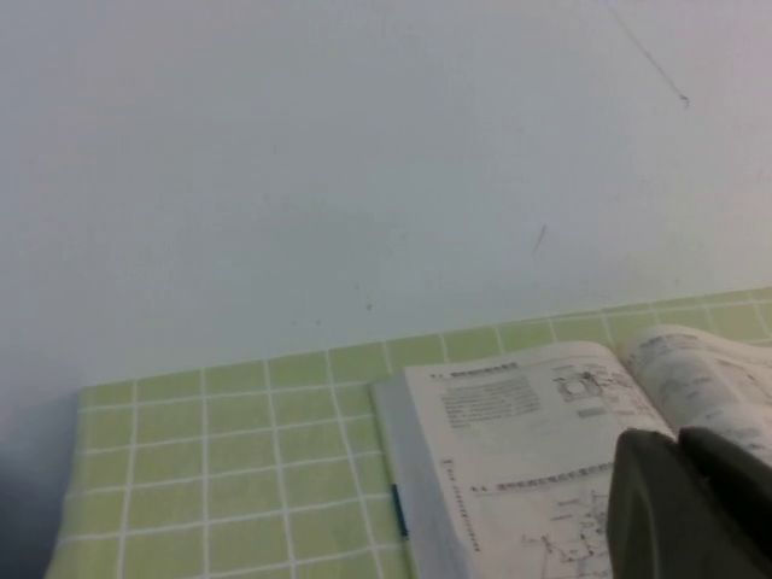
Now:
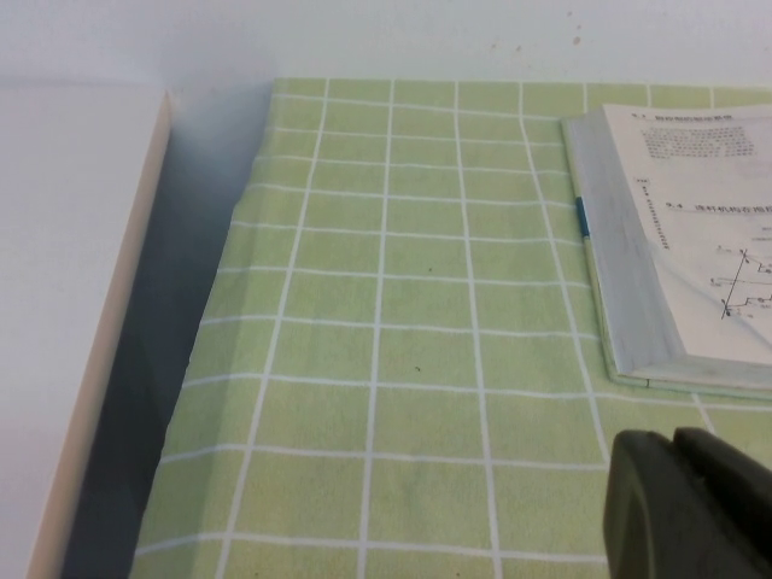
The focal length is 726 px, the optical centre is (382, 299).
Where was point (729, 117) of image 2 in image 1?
[514, 365]
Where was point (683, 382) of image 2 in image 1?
out of view
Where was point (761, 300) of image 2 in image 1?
out of view
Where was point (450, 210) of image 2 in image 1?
[273, 527]
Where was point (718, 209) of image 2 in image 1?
[517, 485]
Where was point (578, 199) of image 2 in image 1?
[394, 486]
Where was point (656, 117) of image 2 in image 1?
[452, 374]
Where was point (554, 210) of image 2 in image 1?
[373, 505]
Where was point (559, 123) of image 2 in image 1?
[367, 388]
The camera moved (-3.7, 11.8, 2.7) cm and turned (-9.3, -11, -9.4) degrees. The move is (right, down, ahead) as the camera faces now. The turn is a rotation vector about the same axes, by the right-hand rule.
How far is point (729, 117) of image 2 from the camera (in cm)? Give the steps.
Match in image 1: (514, 365)
Lens distortion: small
With the camera's turn undone = (514, 365) rotated by (9.3, 11, 9.4) degrees = (660, 281)
Shift in y = 281 - 117 = 164 px
Pixels from centre = 281 - 299 = -18 px
Depth = (focal length × move down - pixels from centre × move ahead) / shift = (726 × 11.8 - (-18) × 2.7) / 164 = (8566.8 - (-48.6)) / 164 = 8615.4 / 164 = 52.5 cm
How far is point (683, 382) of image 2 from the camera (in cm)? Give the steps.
Match in image 1: out of view, so can't triangulate
Depth ≈ 34.6 cm
